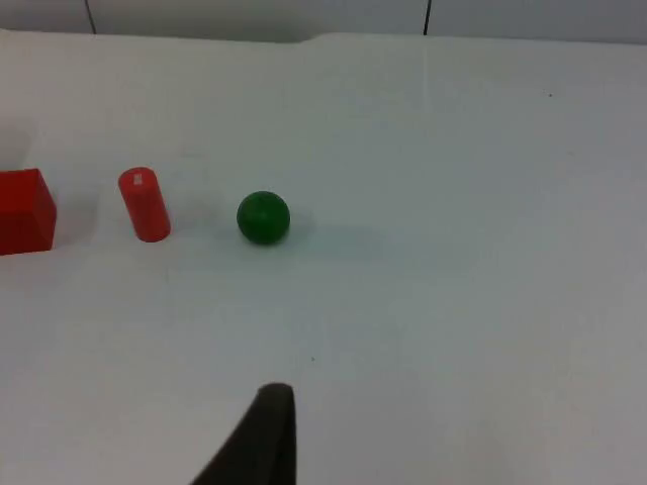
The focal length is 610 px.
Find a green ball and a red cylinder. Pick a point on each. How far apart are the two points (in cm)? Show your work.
Green ball: at (262, 218), depth: about 49.0 cm
Red cylinder: at (144, 204), depth: about 48.3 cm
Offset in the image plane: about 9.2 cm
Depth offset = 49.0 - 48.3 = 0.7 cm
Straight-line distance = sqrt(offset in the image plane^2 + depth offset^2) = sqrt(9.2^2 + 0.7^2) = 9.2 cm
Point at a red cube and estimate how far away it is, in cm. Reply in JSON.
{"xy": [21, 210], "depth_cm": 47.4}
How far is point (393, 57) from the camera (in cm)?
72.0
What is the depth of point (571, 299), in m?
0.489
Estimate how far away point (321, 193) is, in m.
0.564
